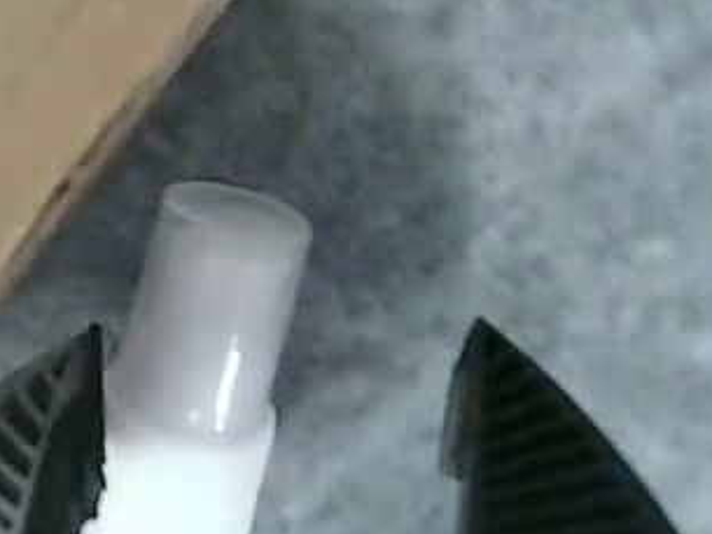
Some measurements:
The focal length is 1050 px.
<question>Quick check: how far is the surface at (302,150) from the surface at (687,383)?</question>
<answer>About 6.0 cm, straight-line.</answer>
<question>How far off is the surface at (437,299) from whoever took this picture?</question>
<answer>Estimated at 14.7 cm.</answer>
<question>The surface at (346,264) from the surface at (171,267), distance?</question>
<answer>Roughly 2.8 cm.</answer>
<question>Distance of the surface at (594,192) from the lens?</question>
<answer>I'd say 14.3 cm.</answer>
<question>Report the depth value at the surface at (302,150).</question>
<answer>The surface at (302,150) sits about 14.2 cm away.</answer>
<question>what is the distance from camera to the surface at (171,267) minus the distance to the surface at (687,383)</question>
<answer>Something like -2.1 cm.</answer>
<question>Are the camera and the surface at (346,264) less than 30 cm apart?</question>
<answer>Yes.</answer>
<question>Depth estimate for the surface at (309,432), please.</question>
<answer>It's about 15.2 cm away.</answer>
